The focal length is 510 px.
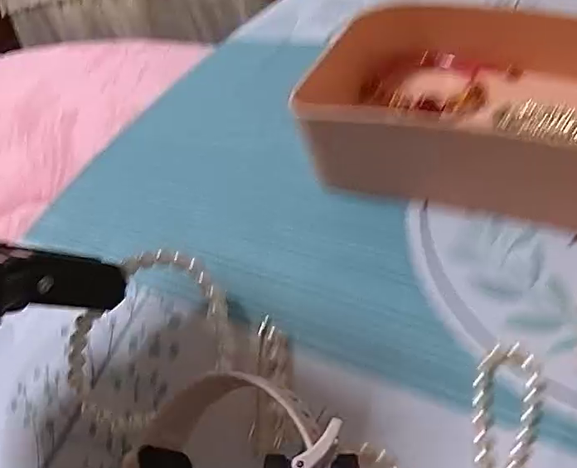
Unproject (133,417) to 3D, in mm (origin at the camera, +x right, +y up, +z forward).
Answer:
(-63, -72, 188)

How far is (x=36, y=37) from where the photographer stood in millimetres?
1963

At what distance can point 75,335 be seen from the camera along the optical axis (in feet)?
0.745

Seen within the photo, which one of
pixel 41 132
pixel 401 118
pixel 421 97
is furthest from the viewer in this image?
pixel 41 132

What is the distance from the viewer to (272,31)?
0.402 m

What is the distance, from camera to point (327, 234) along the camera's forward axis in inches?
8.89

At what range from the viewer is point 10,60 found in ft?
3.670

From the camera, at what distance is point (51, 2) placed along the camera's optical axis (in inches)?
67.24

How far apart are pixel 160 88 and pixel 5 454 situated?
0.571 meters

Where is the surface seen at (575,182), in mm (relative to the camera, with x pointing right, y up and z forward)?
(109, 24, 173)

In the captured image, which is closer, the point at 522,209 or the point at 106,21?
the point at 522,209

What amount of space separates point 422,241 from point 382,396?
0.072 m

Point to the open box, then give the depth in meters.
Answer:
[515,180], 0.188 meters

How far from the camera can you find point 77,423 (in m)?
0.194

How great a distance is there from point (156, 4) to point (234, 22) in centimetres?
29.5

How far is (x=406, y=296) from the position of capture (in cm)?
19.2

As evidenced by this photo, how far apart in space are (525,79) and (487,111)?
0.141 feet

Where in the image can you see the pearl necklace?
(506, 429)

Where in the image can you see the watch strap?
[241,395]

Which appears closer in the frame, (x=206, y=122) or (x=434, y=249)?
(x=434, y=249)
